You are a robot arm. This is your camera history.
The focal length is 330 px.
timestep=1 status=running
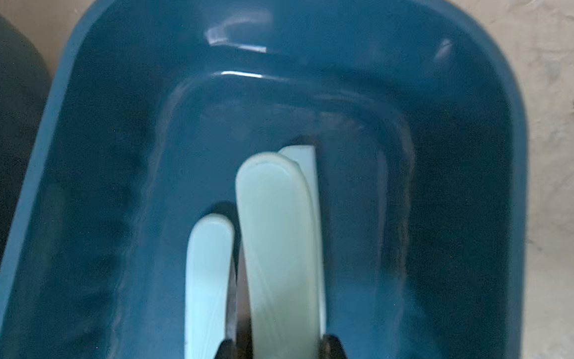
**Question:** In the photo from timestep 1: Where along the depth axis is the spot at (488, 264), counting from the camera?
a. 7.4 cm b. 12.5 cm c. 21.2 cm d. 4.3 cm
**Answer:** b

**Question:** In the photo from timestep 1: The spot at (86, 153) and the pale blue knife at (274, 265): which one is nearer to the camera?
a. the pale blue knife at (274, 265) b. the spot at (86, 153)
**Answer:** a

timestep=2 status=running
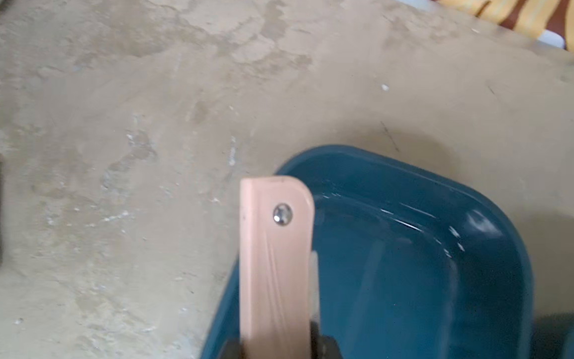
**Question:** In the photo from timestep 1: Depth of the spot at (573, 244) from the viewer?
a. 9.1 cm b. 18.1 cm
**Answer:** b

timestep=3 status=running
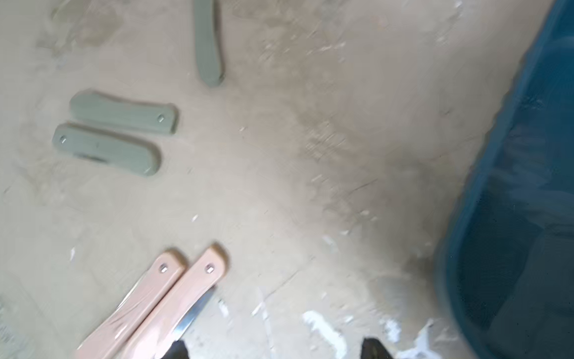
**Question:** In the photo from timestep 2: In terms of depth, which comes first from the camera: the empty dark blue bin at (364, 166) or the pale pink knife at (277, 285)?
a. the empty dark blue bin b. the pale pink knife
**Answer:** b

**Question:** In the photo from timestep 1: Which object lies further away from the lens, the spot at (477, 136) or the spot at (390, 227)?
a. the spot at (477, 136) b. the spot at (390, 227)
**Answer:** b

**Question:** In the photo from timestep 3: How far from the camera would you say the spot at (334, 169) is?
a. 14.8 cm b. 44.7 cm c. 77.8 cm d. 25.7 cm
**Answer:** d

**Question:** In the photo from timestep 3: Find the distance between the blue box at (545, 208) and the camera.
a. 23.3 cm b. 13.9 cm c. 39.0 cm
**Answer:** a

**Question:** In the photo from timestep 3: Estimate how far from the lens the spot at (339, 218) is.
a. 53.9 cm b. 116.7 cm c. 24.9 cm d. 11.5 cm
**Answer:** c

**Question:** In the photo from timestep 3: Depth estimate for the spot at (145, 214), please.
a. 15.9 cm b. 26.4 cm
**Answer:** b

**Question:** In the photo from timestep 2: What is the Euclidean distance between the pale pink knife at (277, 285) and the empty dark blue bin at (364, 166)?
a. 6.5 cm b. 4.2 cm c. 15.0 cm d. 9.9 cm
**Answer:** c

